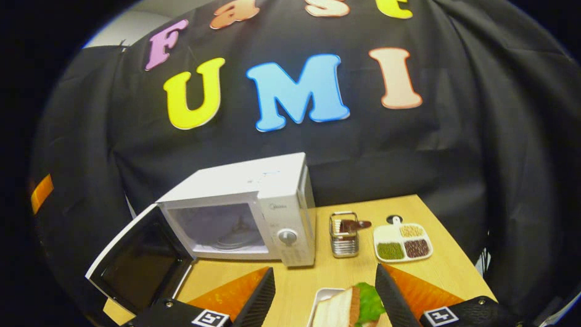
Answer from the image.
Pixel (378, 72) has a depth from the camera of 60.6 centimetres.
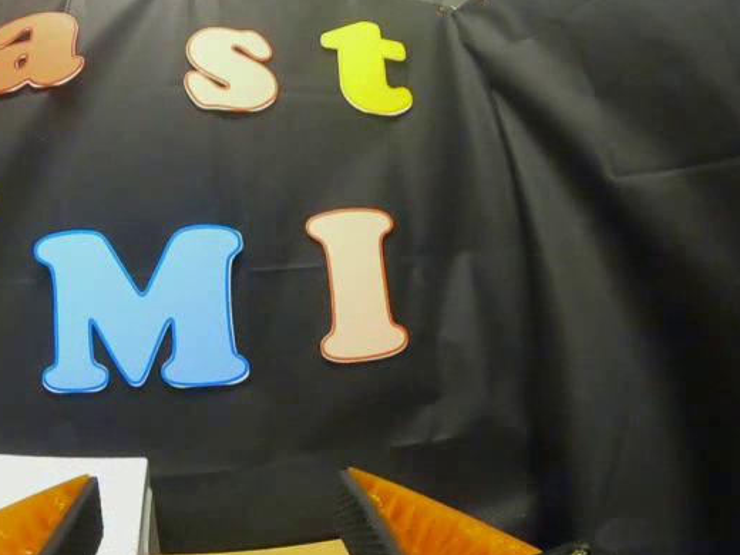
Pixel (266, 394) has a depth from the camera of 71.6 centimetres.
